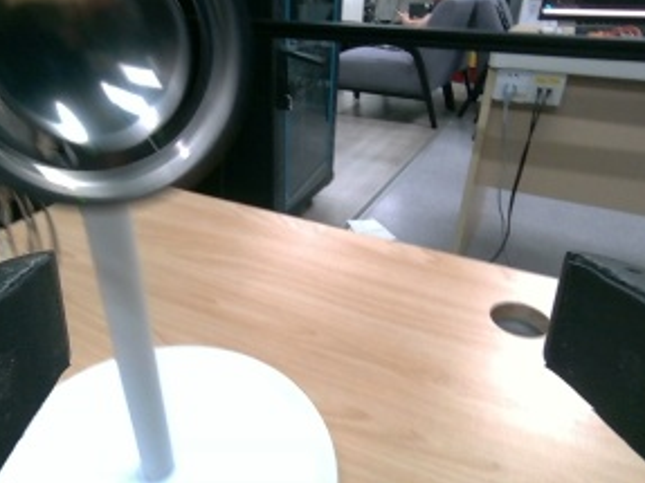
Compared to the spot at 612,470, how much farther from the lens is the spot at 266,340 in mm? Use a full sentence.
The spot at 266,340 is farther from the camera than the spot at 612,470 by 83 millimeters.
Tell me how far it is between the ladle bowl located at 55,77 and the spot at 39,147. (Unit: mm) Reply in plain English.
Straight-line distance, the ladle bowl located at 55,77 to the spot at 39,147: 24 millimeters.
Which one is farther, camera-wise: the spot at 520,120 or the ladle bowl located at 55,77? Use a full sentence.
Between the spot at 520,120 and the ladle bowl located at 55,77, the greater distance from the camera belongs to the spot at 520,120.
